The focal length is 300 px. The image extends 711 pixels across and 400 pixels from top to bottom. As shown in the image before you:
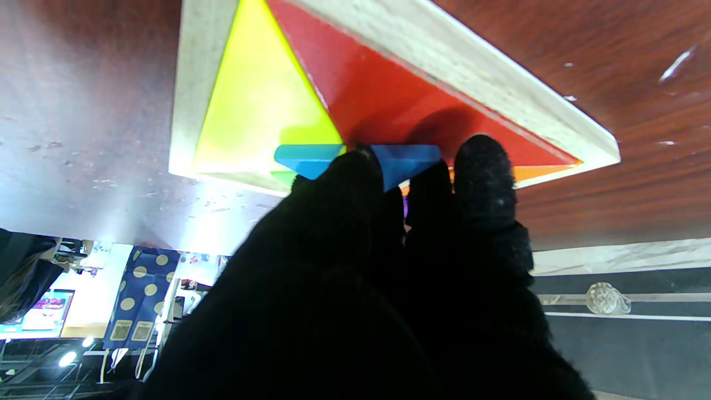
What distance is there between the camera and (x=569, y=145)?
0.384ft

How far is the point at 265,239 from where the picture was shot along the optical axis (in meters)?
0.075

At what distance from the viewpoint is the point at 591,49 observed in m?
0.086

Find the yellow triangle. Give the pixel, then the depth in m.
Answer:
(261, 105), 0.101 m

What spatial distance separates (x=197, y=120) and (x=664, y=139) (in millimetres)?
191

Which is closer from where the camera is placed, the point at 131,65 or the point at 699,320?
the point at 131,65

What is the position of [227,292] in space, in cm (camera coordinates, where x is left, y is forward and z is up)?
(2.7, 6.2, -2.0)

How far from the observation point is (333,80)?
0.290 ft

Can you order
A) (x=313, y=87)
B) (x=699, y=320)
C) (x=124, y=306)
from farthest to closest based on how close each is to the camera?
(x=124, y=306)
(x=699, y=320)
(x=313, y=87)

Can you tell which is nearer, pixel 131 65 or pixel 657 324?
pixel 131 65

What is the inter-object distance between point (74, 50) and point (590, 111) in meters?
0.176

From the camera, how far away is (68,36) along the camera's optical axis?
8.6 cm

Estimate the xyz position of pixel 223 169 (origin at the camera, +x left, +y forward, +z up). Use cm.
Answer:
(6.9, 15.5, 1.3)

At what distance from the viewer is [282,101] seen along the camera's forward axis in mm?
98

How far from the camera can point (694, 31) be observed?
0.252 feet

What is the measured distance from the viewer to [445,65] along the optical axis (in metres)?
0.081

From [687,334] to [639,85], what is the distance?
0.387 m

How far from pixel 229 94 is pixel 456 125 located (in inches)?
3.00
